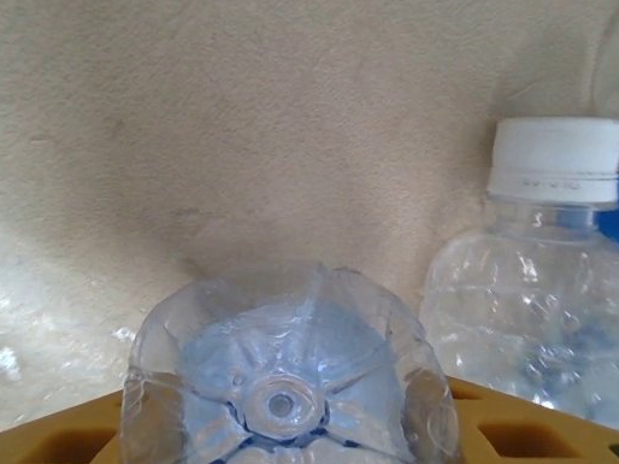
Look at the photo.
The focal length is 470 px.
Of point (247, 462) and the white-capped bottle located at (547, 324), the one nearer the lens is point (247, 462).
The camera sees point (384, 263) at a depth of 14.6 centimeters.
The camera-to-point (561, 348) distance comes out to 12.2 centimeters.
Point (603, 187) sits 11.9 centimeters from the camera.
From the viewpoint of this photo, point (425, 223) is 14.5 centimeters away.
